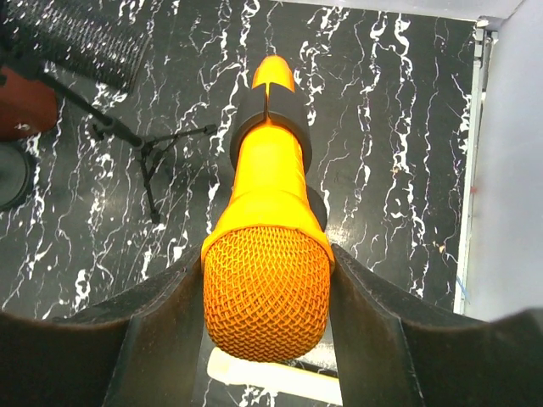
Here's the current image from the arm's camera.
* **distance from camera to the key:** Not in view.
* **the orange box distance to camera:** No orange box visible.
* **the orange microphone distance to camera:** 12.8 cm.
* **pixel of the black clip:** (271,108)
